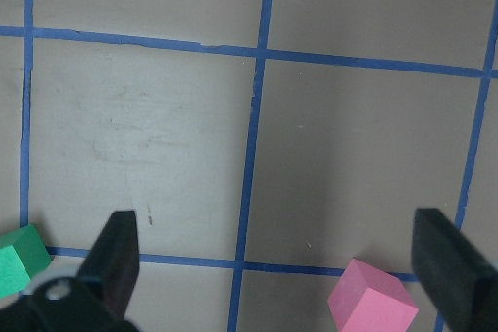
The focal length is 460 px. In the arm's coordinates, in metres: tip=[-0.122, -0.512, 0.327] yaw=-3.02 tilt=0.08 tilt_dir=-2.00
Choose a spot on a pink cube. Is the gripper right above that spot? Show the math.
Pink cube: at (373, 308)
Going straight down, the gripper lands at: (247, 102)
Gap right in the picture ≈ 0.124 m
Gap up in the picture ≈ -0.207 m
Picture right, in the arm's axes = (cos(yaw), sin(yaw)) = (cos(-3.02), sin(-3.02)) = (-0.993, -0.121)
Picture up, in the arm's axes = (-sin(yaw), cos(yaw)) = (0.121, -0.993)
Move = gap right × picture right + gap up × picture up = 0.124 × (-0.993, -0.121) + (-0.207) × (0.121, -0.993) = (-0.148, 0.191) m
New position = tip + move = (-0.122, -0.512) + (-0.148, 0.191) = (-0.270, -0.321) m
Distance to move = √((-0.148)² + 0.191²) = 0.242 m
Lined up (within 0.02 m)? 0.242 ≥ 0.02, so no
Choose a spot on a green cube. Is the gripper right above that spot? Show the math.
Green cube: at (10, 261)
Going straight down, the gripper lands at: (247, 102)
Gap right in the picture ≈ -0.236 m
Gap up in the picture ≈ -0.149 m
Picture right, in the arm's axes = (cos(yaw), sin(yaw)) = (cos(-3.02), sin(-3.02)) = (-0.993, -0.121)
Picture up, in the arm's axes = (-sin(yaw), cos(yaw)) = (0.121, -0.993)
Move = gap right × picture right + gap up × picture up = -0.236 × (-0.993, -0.121) + (-0.149) × (0.121, -0.993) = (0.216, 0.177) m
New position = tip + move = (-0.122, -0.512) + (0.216, 0.177) = (0.094, -0.335) m
Distance to move = √(0.216² + 0.177²) = 0.279 m
Lined up (within 0.02 m)? 0.279 ≥ 0.02, so no
